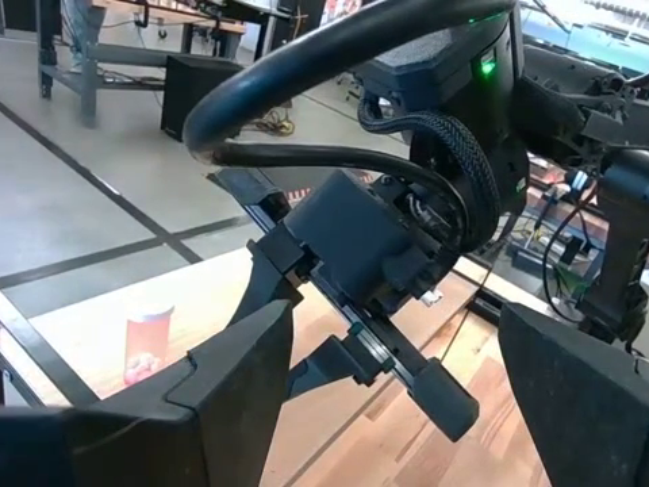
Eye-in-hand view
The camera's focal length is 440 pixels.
what depth is the spot at pixel (38, 130) at

9.6ft.

which one closer to camera, the spot at pixel (138, 234) or the pink bottle at (148, 344)?

The pink bottle at (148, 344).

Which one is less deep in the scene, the spot at pixel (179, 184) or the spot at pixel (469, 85)?

The spot at pixel (469, 85).

Estimate how far from the lens the spot at pixel (77, 287) is.

6.0ft.

